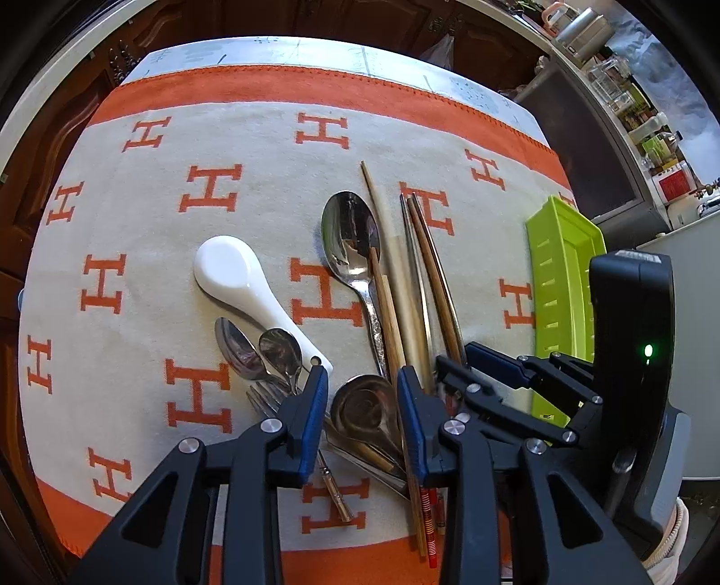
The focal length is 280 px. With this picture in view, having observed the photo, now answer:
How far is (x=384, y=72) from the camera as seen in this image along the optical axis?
10.23 inches

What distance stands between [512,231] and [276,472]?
28.0 cm

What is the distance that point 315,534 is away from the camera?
14.6cm

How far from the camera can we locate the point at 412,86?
0.266 meters

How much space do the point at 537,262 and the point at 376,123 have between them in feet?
0.687

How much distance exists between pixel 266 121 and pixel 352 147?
0.083m

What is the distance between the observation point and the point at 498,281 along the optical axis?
0.224 meters

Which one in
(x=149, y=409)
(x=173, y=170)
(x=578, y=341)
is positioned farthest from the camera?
(x=578, y=341)

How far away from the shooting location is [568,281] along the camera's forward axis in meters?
0.189

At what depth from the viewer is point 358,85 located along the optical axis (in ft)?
0.771

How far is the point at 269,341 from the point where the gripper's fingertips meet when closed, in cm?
5.9

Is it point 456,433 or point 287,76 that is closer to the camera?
point 456,433

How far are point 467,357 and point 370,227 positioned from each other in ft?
0.381

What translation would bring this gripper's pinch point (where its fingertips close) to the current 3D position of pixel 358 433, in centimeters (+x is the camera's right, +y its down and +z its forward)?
(0.1, 4.5, 2.9)

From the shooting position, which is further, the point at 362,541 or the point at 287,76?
the point at 287,76

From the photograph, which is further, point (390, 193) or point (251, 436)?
point (390, 193)

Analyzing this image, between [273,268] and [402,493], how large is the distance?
0.183m

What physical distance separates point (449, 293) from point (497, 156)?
206mm

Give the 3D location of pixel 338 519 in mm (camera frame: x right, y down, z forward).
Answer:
(-14, 151, 152)

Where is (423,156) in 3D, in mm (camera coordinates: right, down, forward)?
(62, -141, 231)

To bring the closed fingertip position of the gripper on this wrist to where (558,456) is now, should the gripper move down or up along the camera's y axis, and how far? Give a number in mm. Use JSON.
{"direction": "down", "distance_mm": 23}

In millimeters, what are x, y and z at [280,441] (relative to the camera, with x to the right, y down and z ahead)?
(-24, 41, 75)

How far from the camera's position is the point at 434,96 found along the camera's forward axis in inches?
10.25

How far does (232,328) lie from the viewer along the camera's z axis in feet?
0.502

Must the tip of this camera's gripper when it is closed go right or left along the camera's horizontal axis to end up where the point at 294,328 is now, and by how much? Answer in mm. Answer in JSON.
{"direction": "left", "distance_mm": 38}

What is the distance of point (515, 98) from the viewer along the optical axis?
670 mm

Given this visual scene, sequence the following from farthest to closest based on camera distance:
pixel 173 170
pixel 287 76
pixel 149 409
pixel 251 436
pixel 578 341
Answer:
1. pixel 578 341
2. pixel 287 76
3. pixel 173 170
4. pixel 149 409
5. pixel 251 436
